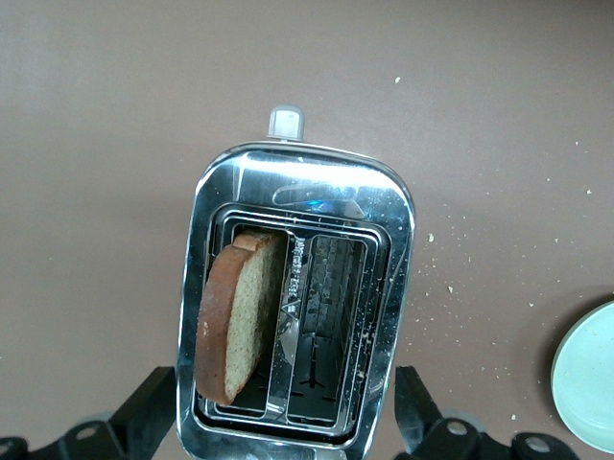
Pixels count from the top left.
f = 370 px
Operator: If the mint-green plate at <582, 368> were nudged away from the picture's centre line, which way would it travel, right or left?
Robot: right
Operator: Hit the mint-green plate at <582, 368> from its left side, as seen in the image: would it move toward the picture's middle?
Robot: no
